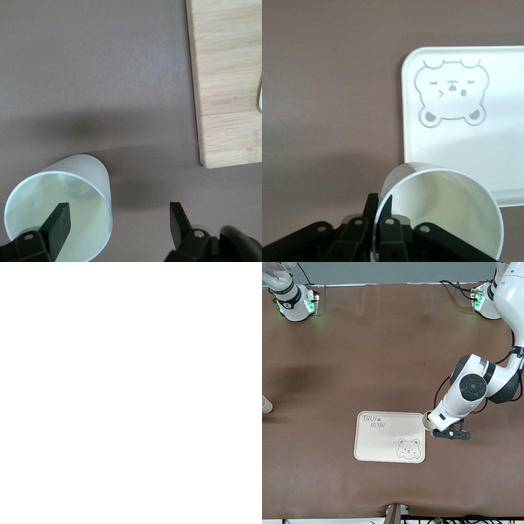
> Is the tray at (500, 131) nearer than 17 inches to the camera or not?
Yes.
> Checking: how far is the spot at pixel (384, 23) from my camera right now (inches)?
10.8 inches.
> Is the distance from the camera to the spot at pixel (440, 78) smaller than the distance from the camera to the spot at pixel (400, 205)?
No.
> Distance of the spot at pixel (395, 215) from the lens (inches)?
5.1 inches.
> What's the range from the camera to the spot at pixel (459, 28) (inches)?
11.1 inches.
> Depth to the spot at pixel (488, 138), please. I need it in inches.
11.7 inches.
